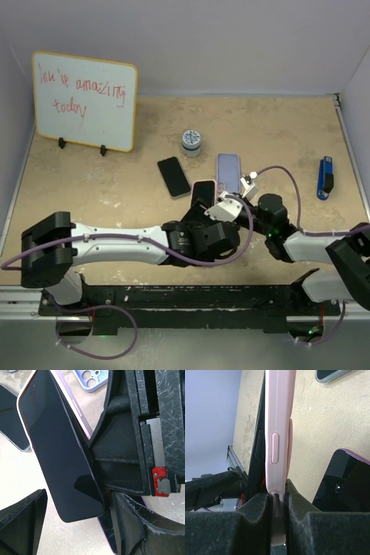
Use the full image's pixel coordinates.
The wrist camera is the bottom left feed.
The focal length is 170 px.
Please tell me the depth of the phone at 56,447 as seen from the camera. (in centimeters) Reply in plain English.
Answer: The distance from the camera to the phone at 56,447 comes out to 15.5cm.
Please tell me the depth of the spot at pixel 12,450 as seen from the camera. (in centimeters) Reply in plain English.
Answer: The distance from the camera to the spot at pixel 12,450 comes out to 30.4cm.
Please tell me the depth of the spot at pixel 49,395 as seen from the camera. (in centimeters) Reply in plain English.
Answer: The distance from the camera to the spot at pixel 49,395 comes out to 14.9cm.
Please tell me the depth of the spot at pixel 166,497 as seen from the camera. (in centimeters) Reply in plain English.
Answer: The distance from the camera to the spot at pixel 166,497 comes out to 22.6cm.
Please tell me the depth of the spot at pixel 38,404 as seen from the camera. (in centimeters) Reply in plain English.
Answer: The distance from the camera to the spot at pixel 38,404 comes out to 15.9cm.
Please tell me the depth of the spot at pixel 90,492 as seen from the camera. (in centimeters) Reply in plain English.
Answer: The distance from the camera to the spot at pixel 90,492 comes out to 14.3cm.
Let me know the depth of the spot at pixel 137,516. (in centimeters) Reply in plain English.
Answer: The range from the camera to the spot at pixel 137,516 is 8.3cm.
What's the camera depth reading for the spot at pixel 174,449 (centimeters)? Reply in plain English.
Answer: The estimated depth of the spot at pixel 174,449 from the camera is 8.7cm.
